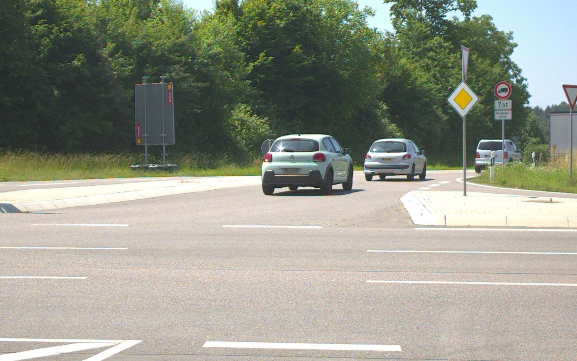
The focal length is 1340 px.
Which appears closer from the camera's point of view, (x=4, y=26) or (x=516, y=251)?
(x=516, y=251)

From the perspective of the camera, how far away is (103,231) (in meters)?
20.4

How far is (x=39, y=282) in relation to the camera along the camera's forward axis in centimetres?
1416

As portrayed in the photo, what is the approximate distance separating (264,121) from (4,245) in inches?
2405

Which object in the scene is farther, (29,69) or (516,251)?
(29,69)

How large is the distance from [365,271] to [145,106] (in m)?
52.7

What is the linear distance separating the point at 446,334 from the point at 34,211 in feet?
52.8

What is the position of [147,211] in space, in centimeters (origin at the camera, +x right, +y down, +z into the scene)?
(-269, 60, 2567)

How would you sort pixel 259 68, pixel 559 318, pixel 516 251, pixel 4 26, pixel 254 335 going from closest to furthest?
pixel 254 335 → pixel 559 318 → pixel 516 251 → pixel 4 26 → pixel 259 68

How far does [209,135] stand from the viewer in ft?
242

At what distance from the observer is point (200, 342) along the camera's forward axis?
34.3ft

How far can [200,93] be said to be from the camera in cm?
6897

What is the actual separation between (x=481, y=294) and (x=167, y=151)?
5613 centimetres

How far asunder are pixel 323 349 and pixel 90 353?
1749mm

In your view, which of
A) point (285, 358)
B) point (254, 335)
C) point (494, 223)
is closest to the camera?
point (285, 358)

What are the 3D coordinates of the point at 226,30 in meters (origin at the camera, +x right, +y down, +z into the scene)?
(-3.38, -8.03, 72.50)

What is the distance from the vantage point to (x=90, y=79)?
65730 millimetres

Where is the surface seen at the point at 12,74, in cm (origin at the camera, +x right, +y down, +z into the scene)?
(-1231, -470, 5990)

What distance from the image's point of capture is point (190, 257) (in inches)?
669

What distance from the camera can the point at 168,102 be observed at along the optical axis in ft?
197

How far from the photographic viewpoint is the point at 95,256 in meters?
17.0

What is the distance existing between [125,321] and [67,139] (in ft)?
172

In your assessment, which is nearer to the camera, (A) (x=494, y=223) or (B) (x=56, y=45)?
(A) (x=494, y=223)
